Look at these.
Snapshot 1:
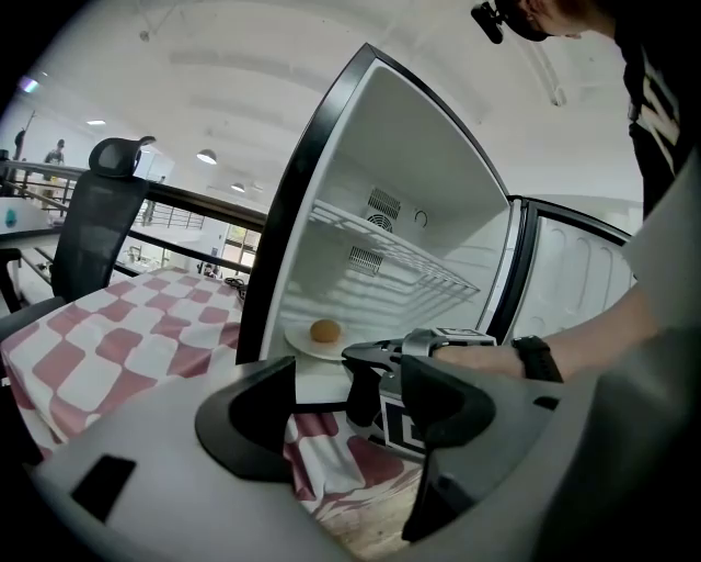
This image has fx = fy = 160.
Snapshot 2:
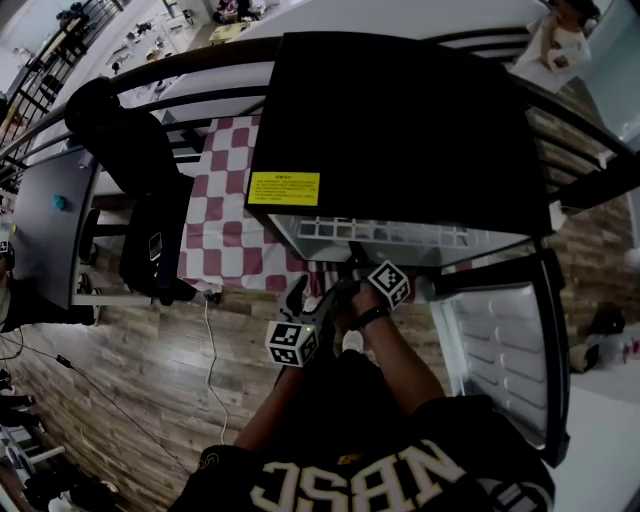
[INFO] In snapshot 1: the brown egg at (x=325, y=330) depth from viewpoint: 0.29 meters.
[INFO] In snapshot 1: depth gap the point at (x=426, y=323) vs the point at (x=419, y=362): 0.31 meters.
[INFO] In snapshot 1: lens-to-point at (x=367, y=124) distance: 0.21 meters.
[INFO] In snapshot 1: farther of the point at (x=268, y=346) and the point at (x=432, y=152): The point at (x=432, y=152).
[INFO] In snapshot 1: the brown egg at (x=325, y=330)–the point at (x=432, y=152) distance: 0.36 meters.
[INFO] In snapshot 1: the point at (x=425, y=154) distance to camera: 0.23 meters.
